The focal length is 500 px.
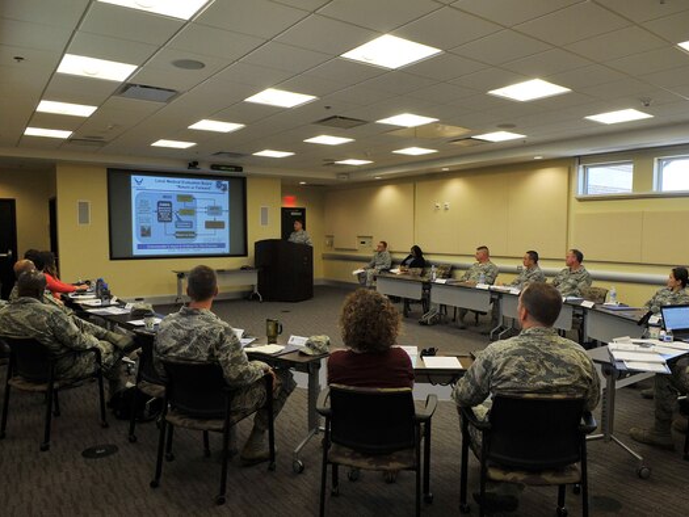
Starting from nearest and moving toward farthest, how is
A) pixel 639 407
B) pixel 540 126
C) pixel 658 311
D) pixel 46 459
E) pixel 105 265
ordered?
pixel 46 459, pixel 639 407, pixel 658 311, pixel 540 126, pixel 105 265

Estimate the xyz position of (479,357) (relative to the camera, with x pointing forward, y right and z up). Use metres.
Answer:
(2.32, 0.63, -0.46)

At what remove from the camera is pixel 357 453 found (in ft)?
7.85

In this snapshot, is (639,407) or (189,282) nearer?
(189,282)

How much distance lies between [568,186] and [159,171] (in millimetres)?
7513

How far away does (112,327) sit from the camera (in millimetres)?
5293

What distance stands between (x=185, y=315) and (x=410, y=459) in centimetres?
141

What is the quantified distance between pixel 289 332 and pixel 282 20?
189 inches

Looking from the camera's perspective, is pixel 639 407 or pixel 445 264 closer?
pixel 639 407

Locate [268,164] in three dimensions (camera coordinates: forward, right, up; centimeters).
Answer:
(1035, -157, 194)

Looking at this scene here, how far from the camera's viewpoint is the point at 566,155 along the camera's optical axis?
7987mm

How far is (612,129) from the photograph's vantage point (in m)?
6.84

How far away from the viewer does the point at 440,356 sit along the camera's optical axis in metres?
3.21

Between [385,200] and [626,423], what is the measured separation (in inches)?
337

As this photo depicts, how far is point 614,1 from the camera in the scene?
3.04m

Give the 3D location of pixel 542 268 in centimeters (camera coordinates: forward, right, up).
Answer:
(864, 343, -17)

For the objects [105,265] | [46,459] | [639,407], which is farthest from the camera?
[105,265]

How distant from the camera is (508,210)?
9214 mm

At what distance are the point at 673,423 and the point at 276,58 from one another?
4194 mm

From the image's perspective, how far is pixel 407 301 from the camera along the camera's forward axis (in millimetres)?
8662

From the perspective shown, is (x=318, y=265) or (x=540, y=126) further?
(x=318, y=265)

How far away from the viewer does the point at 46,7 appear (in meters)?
3.08

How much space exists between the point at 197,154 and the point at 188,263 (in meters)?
2.43
